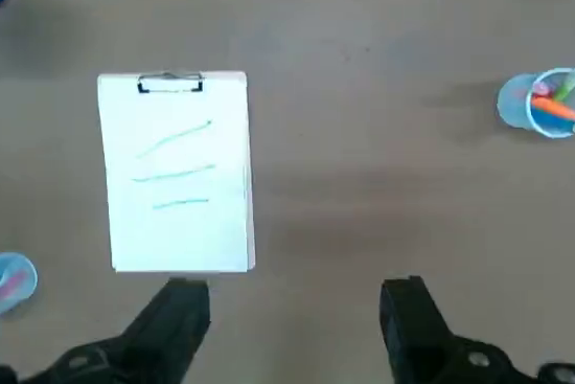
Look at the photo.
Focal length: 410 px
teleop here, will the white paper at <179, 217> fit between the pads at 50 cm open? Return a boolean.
True
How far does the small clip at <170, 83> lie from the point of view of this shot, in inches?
Approximately 23.5 in.
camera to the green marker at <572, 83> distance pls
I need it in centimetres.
51.7 cm, roughly.
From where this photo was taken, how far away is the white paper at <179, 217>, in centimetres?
I'd say 63.0 cm.
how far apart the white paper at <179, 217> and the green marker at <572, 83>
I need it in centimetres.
Just about 58.9 cm.
